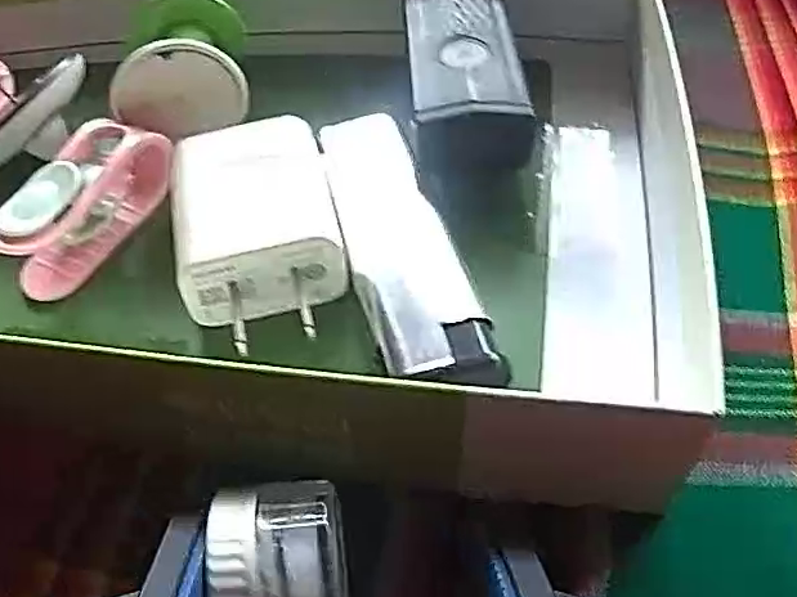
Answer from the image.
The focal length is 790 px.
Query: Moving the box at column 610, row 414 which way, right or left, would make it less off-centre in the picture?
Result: left
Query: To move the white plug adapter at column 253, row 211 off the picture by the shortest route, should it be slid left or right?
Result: left
